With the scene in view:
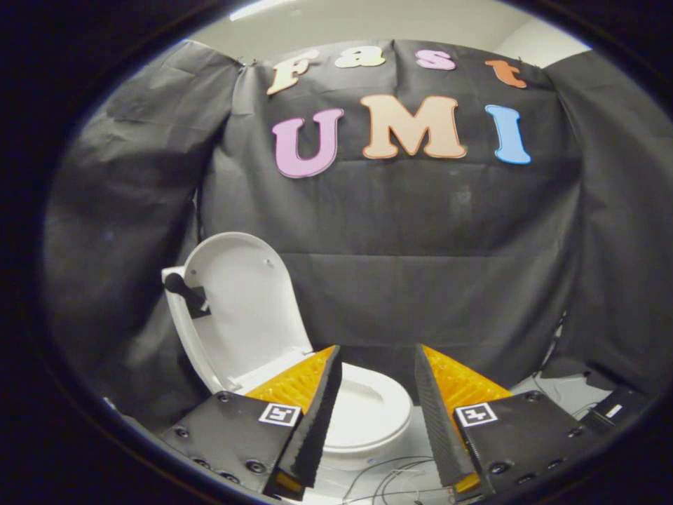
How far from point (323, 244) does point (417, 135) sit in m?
0.52

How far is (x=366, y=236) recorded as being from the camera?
733 millimetres

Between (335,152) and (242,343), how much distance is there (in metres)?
0.72

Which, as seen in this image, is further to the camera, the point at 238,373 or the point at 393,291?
the point at 393,291

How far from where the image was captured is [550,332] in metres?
0.56

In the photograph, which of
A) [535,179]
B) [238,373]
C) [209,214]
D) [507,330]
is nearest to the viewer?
[238,373]

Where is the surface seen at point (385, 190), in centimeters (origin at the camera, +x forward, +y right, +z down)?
(69.4, 15.0, -22.8)

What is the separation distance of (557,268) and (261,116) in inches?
55.19

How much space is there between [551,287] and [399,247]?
601 millimetres

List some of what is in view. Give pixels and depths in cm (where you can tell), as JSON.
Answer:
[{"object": "white oval plastic toilet lid", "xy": [247, 302], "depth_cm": 55.4}, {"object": "round white toilet seat", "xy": [369, 410]}]

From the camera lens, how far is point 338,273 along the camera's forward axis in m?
0.77

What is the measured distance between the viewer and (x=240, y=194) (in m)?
0.86

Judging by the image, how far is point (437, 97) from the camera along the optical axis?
0.57 meters

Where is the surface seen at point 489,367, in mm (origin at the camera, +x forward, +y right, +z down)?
(638, 570, 520)

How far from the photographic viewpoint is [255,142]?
2.756ft

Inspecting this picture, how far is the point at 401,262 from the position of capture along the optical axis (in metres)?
0.71

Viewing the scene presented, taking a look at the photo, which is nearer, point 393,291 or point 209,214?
point 393,291

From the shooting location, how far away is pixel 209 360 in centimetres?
39.2
